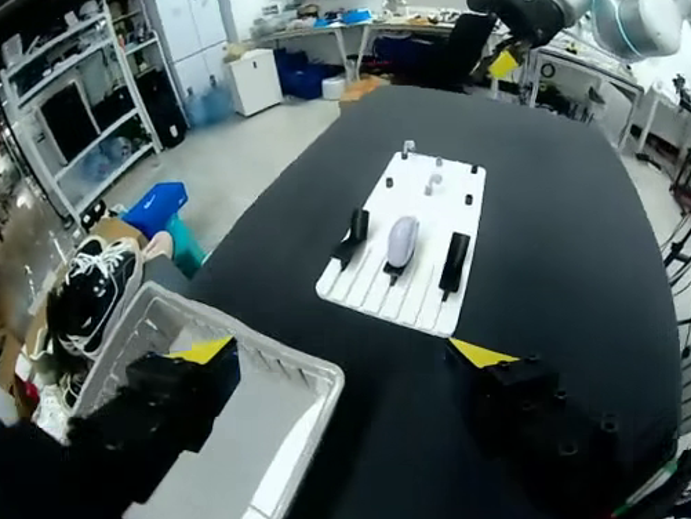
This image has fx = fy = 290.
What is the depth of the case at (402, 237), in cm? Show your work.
True span ~ 5.9 cm
Endpoints: (397, 271), (406, 215)
Span in pixels = sqrt((406 - 397)**2 + (271 - 215)**2) = 57 px
Depth = focal length * true span / span in pixels = 290 * 5.9 / 57 = 30.0 cm
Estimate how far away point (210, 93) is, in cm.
262.0
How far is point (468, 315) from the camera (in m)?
0.282
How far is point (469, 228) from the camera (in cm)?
35.2
